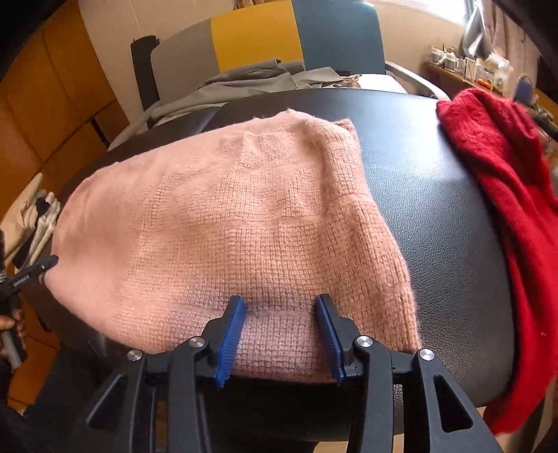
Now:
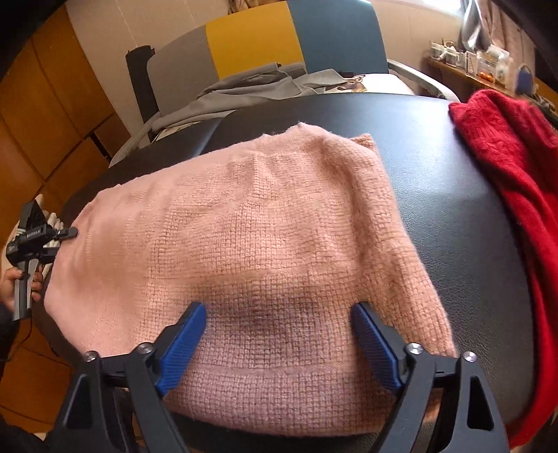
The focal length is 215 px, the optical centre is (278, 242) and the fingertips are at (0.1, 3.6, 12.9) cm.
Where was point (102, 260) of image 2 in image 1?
[97, 221]
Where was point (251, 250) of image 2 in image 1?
[232, 204]
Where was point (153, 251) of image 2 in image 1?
[147, 207]
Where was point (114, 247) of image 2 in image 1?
[111, 209]
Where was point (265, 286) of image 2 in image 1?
[241, 234]
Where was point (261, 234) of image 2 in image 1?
[242, 193]
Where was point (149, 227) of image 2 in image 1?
[146, 188]
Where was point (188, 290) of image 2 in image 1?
[174, 239]
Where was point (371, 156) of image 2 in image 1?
[344, 133]
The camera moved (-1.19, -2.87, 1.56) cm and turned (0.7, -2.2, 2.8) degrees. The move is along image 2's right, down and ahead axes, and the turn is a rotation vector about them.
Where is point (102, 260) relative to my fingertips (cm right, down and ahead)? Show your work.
Match in image 1: (97, 221)
Lens distortion: too large to triangulate
Depth by eye ≈ 16.2 cm
Right of the camera ≈ -17.9 cm
Down from the camera ≈ 1.8 cm
Offset = (right, down, depth) − fingertips = (-17.9, 1.8, 16.2) − (0.1, 3.6, 12.9) = (-18.0, -1.8, 3.3) cm
Between the fingers? no
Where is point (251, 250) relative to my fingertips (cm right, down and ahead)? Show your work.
Match in image 1: (232, 204)
Lens distortion: small
With the camera's turn undone = (232, 204) rotated by (-0.7, 2.2, -2.8) degrees = (239, 209)
Disparity in y = 209 − 250 = -41 px
Pixels from centre = 209 − 242 = -33 px
Depth = (focal length × move down − pixels from centre × move ahead) / disparity = (215 × (-2.87) − (-33) × 1.56) / (-41) = (-617.05 − (-51.48)) / (-41) = -565.57 / (-41) = 13.8 cm
Right of the camera = (x − centre x) × depth / focal length = (251 − 278) × 13.8 / 215 = -1.7 cm
Down from the camera = (y − centre y) × depth / focal length = (250 − 242) × 13.8 / 215 = 0.5 cm
Offset = (right, down, depth) − fingertips = (-1.7, 0.5, 13.8) − (0.1, 3.6, 12.9) = (-1.8, -3.1, 0.9) cm
Between the fingers? no
